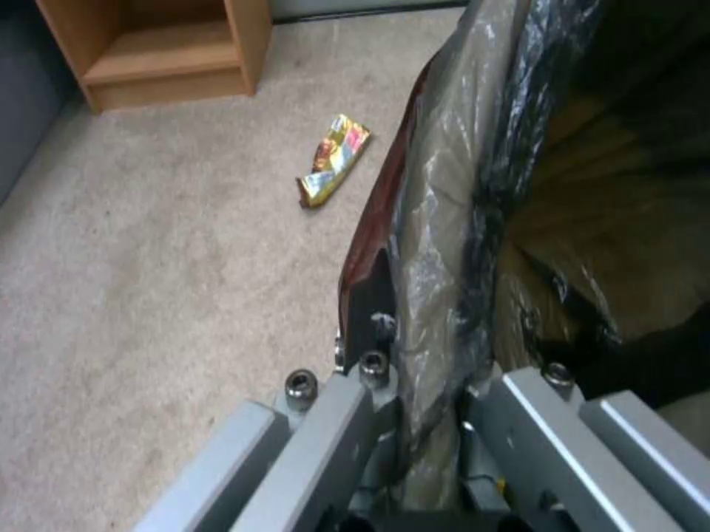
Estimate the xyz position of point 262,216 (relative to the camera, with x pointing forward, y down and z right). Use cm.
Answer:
(63.0, -7.4, -16.0)

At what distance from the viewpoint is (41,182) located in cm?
74.0

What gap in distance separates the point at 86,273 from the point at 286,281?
345mm

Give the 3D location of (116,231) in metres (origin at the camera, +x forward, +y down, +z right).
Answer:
(0.643, -0.056, -0.426)

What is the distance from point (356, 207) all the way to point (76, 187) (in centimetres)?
57.4

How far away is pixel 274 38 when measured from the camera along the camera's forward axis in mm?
1010

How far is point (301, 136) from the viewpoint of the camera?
0.750 m

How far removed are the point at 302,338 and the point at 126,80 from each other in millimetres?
693

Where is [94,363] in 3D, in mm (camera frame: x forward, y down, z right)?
(502, 94, -363)

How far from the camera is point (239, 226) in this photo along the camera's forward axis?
0.621 metres

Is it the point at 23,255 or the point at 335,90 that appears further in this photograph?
the point at 335,90

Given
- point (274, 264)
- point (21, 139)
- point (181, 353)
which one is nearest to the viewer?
point (181, 353)

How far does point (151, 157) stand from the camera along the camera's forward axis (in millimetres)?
755

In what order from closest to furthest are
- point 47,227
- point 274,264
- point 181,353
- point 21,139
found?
point 181,353 → point 274,264 → point 47,227 → point 21,139

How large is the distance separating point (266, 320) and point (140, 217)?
12.87 inches

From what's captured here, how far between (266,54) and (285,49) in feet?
0.170

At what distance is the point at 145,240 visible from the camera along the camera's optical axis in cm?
62.5

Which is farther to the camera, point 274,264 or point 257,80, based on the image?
point 257,80

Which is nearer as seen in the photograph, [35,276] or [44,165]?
[35,276]

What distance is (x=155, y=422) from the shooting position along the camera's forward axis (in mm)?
449

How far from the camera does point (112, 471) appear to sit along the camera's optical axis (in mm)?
421

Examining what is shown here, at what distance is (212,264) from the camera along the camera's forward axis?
1.909 feet

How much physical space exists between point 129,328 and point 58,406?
0.107 metres
